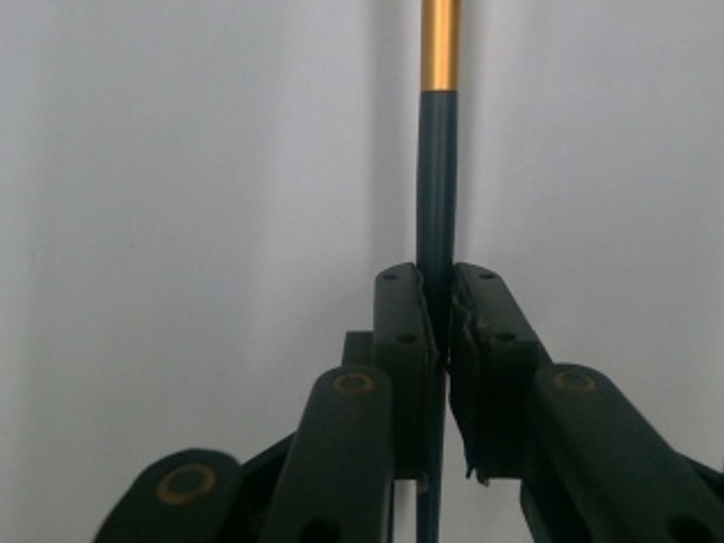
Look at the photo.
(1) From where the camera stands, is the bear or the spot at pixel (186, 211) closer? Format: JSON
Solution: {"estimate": null}
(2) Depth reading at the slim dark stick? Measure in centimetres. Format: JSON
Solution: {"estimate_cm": 8.8}
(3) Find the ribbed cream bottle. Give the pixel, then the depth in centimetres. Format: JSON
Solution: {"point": null, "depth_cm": null}
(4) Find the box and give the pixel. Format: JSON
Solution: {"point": null}
